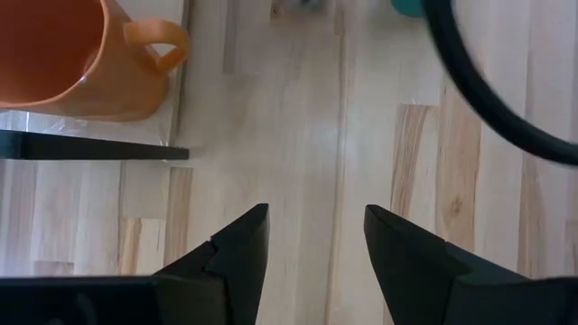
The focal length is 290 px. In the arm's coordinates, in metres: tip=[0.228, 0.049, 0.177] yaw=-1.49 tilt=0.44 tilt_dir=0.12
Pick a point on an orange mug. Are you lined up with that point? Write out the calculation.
Orange mug: at (59, 75)
Spot straight below the gripper: (305, 201)
Gap right in the image ≈ -0.178 m
Gap up in the image ≈ 0.093 m
Image right, in the arm's axes = (cos(yaw), sin(yaw)) = (cos(-1.49), sin(-1.49)) = (0.081, -0.997)
Image up, in the arm's axes = (-sin(yaw), cos(yaw)) = (0.997, 0.081)
Move = gap right * image right + gap up * image up = -0.178 * (0.081, -0.997) + 0.093 * (0.997, 0.081) = (0.078, 0.185) m
Target = tip + move = (0.228, 0.049) + (0.078, 0.185) = (0.306, 0.234) m
Length of the move = sqrt(0.078^2 + 0.185^2) = 0.201 m
Lined up (within 0.02 m)? 0.201 >= 0.02, so no
